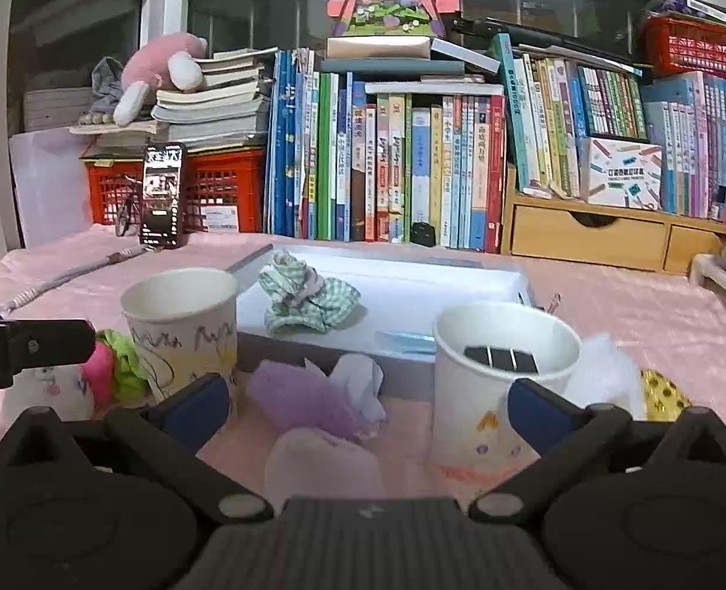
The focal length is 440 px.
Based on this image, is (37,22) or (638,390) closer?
(638,390)

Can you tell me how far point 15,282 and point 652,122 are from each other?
0.94m

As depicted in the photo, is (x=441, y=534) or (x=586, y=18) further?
(x=586, y=18)

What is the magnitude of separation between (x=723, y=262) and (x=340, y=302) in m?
0.50

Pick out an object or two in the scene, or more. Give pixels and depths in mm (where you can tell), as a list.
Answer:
- green checked cloth (306, 296): 371 mm
- crumpled white tissue (360, 374): 265 mm
- clear bag (609, 368)
- white tray (436, 278): 487 mm
- pale sock (318, 458): 183 mm
- purple mesh puff (312, 404)

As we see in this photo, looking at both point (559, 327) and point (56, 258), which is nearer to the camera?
point (559, 327)

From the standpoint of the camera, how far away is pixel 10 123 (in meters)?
0.53

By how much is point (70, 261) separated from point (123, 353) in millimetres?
402

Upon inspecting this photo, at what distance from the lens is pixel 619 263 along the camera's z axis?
55.8cm

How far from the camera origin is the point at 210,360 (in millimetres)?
239

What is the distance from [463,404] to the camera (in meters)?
0.19

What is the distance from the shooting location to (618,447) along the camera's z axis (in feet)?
0.25

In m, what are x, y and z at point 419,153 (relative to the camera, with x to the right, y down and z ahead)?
(0.084, -0.212, 0.640)

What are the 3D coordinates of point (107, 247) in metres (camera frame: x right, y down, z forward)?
(-0.409, -0.071, 0.623)

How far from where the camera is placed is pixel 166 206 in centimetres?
61.8

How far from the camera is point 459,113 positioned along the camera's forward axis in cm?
59.2

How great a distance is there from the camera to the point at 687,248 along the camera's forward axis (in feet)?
1.71

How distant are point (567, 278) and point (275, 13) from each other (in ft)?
2.70
